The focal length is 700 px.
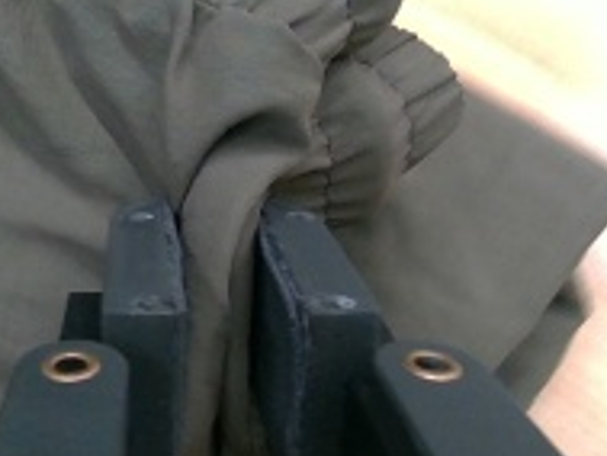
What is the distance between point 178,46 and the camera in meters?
0.097

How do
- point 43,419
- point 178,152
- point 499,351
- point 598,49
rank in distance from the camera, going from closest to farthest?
point 43,419 → point 178,152 → point 499,351 → point 598,49

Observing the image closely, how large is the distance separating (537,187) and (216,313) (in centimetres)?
11.4

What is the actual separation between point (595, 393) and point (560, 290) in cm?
2.5

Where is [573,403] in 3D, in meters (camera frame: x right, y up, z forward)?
(0.059, -0.040, 0.175)

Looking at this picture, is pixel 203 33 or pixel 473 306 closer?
pixel 203 33

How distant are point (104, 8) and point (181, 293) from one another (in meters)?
0.053

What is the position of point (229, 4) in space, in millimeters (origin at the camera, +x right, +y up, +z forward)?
(-11, 32, 100)

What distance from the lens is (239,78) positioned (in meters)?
0.096

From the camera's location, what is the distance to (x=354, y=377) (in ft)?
0.250

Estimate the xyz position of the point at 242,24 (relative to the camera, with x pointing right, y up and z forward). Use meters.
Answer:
(-0.009, 0.028, 0.097)

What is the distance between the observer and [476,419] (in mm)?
67

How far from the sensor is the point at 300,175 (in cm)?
10.4

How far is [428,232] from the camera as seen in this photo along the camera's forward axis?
0.173 metres

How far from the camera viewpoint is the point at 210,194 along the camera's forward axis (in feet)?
0.308

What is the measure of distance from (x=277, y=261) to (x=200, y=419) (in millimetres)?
23

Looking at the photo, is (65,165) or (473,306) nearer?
(65,165)

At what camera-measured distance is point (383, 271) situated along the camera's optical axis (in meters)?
0.165

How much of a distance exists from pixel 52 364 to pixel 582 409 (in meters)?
0.141

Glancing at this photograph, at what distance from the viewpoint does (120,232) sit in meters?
0.088

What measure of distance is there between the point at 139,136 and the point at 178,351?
0.132 feet

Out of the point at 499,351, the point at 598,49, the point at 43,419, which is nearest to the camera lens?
the point at 43,419

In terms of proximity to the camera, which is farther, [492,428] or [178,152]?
[178,152]
